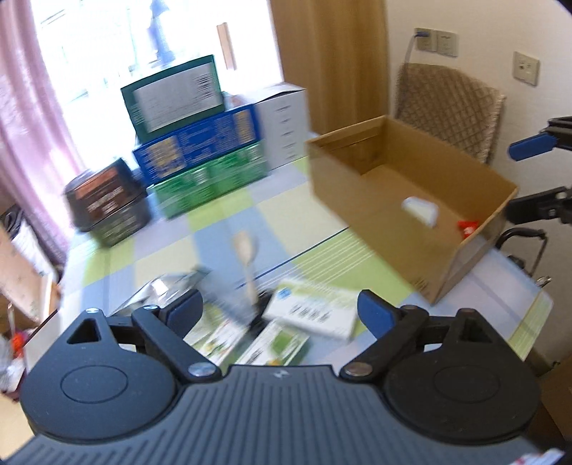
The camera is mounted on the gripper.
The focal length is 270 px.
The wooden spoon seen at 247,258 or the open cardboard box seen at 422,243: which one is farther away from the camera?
the wooden spoon

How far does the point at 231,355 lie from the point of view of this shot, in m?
about 0.323 m

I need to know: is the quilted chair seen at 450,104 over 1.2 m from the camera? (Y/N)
N

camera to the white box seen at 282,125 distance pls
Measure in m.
about 0.619 m

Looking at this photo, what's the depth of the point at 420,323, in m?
about 0.080 m

